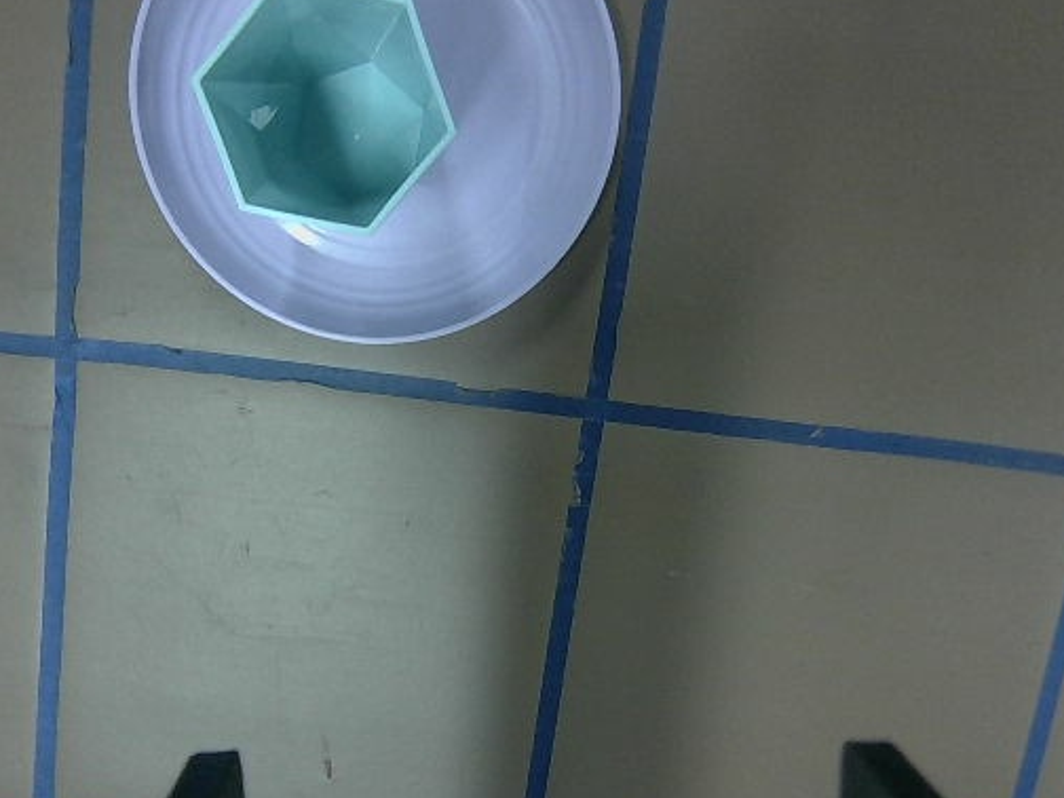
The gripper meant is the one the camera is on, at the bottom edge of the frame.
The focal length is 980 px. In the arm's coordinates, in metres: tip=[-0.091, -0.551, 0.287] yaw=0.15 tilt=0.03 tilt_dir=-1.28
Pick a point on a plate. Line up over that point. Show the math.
Plate: pixel (509, 184)
Going straight down, the gripper lands at: (488, 451)
Error right in the picture ≈ 0.012 m
Error up in the picture ≈ 0.120 m
Picture right, in the arm's axes = (cos(yaw), sin(yaw)) = (cos(0.15), sin(0.15)) = (0.989, 0.149)
Picture up, in the arm's axes = (-sin(yaw), cos(yaw)) = (-0.149, 0.989)
Move = error right * picture right + error up * picture up = 0.012 * (0.989, 0.149) + 0.120 * (-0.149, 0.989) = (-0.006, 0.120) m
New position = tip + move = (-0.091, -0.551) + (-0.006, 0.120) = (-0.097, -0.431) m
Distance to move = sqrt((-0.006)^2 + 0.120^2) = 0.120 m
Lined up before moving (within 0.02 m)? 0.120 >= 0.02, so no
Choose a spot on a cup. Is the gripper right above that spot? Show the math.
Cup: pixel (326, 106)
Going straight down, the gripper lands at: (488, 451)
Error right in the picture ≈ -0.067 m
Error up in the picture ≈ 0.154 m
Picture right, in the arm's axes = (cos(yaw), sin(yaw)) = (cos(0.15), sin(0.15)) = (0.989, 0.149)
Picture up, in the arm's axes = (-sin(yaw), cos(yaw)) = (-0.149, 0.989)
Move = error right * picture right + error up * picture up = -0.067 * (0.989, 0.149) + 0.154 * (-0.149, 0.989) = (-0.089, 0.142) m
New position = tip + move = (-0.091, -0.551) + (-0.089, 0.142) = (-0.180, -0.409) m
Distance to move = sqrt((-0.089)^2 + 0.142^2) = 0.168 m
Lined up (within 0.02 m)? 0.168 >= 0.02, so no
